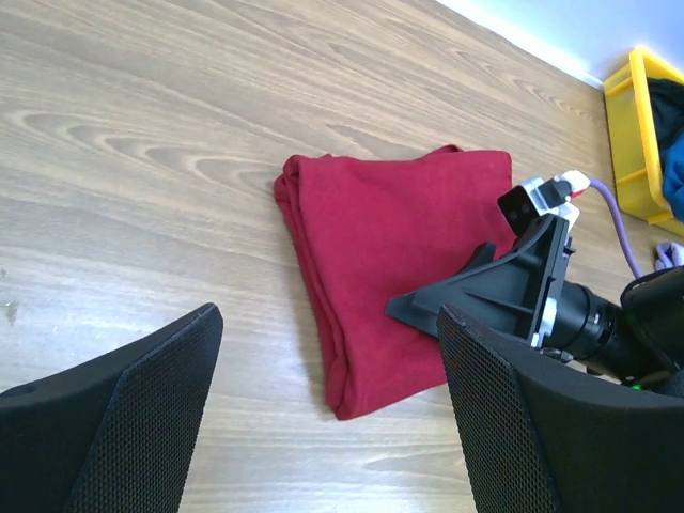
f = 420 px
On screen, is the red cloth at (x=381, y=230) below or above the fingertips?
Above.
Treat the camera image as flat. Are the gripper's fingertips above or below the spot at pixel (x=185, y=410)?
Above.
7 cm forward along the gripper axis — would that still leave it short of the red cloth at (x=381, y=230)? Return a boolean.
True
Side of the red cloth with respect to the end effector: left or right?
Right.
